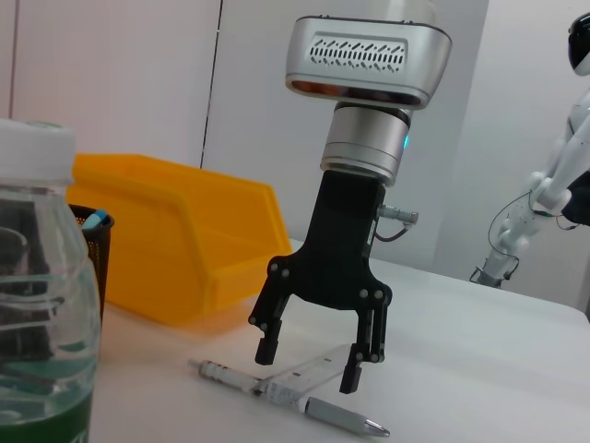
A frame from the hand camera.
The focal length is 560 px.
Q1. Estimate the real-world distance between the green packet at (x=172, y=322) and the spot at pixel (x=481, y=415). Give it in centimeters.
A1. not visible

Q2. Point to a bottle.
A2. (x=37, y=305)

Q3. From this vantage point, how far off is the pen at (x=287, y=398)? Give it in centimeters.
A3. 38.1 centimetres

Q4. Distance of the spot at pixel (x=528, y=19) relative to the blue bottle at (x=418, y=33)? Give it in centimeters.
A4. no blue bottle in this image

